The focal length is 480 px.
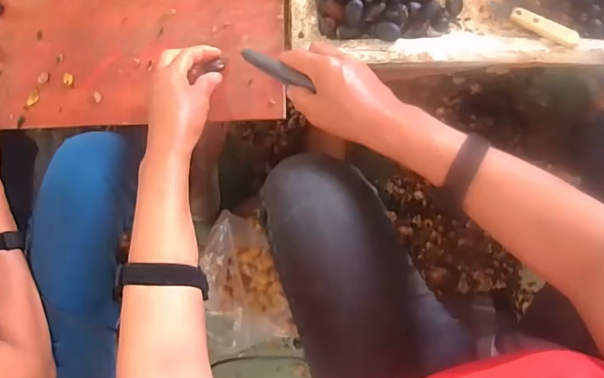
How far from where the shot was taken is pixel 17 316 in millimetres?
499

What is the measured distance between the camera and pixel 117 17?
0.578 m

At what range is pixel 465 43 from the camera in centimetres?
49.8

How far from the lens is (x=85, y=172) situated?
0.512m

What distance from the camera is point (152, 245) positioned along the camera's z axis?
0.446m

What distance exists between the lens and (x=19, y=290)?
0.508 metres

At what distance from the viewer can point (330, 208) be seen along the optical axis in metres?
0.425

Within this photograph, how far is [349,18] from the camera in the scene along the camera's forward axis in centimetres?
50.2

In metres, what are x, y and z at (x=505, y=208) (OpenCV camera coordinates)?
(0.159, 0.019, 0.357)

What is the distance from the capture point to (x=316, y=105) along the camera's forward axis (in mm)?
439

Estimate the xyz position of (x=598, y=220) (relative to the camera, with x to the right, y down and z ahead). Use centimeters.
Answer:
(20.8, 2.9, 29.6)
